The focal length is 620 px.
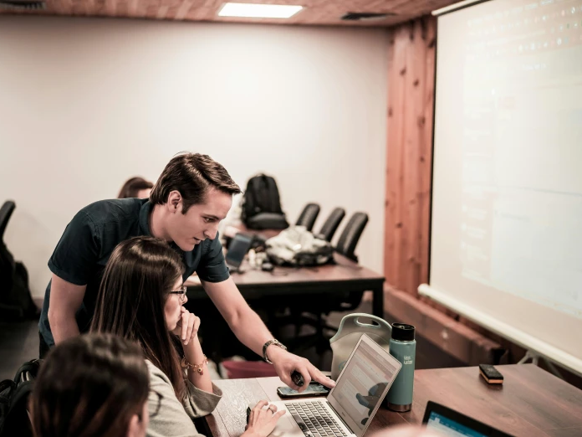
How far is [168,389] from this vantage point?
145cm

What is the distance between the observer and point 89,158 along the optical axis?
226 inches

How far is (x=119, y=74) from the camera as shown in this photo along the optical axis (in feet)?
18.7

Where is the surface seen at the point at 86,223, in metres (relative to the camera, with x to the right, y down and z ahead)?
(-0.62, 0.02, 1.85)

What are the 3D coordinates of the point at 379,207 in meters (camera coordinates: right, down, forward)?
(0.91, -0.12, 6.37)

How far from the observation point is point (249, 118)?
19.9 feet

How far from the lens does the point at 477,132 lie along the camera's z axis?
374 centimetres

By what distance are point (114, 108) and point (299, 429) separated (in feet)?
15.4

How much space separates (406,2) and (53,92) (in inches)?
127

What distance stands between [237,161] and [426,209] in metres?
1.96

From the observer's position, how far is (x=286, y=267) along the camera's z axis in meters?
4.04

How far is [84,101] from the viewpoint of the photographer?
5676mm

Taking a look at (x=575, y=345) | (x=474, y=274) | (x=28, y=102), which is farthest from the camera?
(x=28, y=102)

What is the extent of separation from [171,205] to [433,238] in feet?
9.07

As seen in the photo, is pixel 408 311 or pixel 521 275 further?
pixel 408 311

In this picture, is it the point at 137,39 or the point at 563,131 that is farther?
the point at 137,39

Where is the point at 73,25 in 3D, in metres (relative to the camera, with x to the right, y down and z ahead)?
(-1.98, -1.75, 5.55)

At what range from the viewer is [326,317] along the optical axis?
209 inches

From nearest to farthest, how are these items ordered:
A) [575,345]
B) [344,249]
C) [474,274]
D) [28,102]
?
[575,345] < [474,274] < [344,249] < [28,102]

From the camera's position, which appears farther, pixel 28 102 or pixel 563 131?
pixel 28 102

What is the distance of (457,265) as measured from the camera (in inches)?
157

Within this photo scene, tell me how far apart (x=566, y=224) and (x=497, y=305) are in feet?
2.55

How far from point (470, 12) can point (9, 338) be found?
4013 mm
